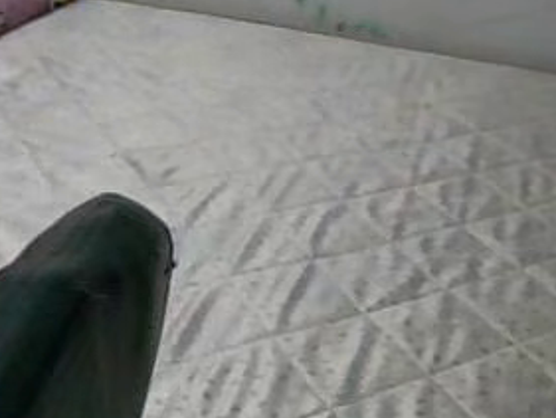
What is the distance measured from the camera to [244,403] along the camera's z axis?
2.097ft

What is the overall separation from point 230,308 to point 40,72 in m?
0.605

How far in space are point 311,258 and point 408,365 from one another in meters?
0.173

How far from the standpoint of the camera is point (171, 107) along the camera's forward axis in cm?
109.9

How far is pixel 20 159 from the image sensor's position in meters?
0.967

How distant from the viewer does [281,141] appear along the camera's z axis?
1.031m

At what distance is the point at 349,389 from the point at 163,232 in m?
0.577

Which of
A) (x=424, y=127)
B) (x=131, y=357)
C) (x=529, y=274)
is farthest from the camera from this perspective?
(x=424, y=127)

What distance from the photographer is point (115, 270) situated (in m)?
0.083

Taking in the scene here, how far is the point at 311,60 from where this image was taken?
127.6cm

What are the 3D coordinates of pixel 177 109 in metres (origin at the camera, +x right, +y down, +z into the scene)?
(-0.132, -0.133, 1.100)

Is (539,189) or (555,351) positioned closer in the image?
(555,351)

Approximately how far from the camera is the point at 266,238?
0.837 metres

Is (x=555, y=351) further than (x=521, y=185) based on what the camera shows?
No

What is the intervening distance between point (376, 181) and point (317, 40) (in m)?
0.481

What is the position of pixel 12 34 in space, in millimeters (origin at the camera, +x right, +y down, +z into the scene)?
(-410, -272, 1313)

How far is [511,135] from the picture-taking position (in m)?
1.073

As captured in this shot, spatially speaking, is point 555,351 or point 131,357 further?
point 555,351

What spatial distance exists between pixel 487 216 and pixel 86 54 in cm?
68.0

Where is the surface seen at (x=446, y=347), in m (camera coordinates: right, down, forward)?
(0.149, 0.122, 0.701)

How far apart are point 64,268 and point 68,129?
3.260 ft

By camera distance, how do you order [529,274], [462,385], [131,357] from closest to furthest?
[131,357]
[462,385]
[529,274]

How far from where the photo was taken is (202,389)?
651 millimetres
